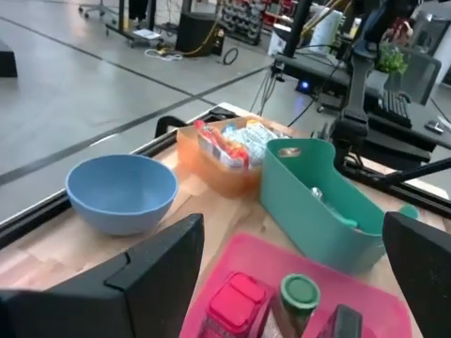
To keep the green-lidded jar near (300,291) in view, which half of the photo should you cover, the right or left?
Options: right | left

left

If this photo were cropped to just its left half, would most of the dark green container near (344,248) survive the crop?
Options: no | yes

no

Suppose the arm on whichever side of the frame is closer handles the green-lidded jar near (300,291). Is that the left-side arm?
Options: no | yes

no

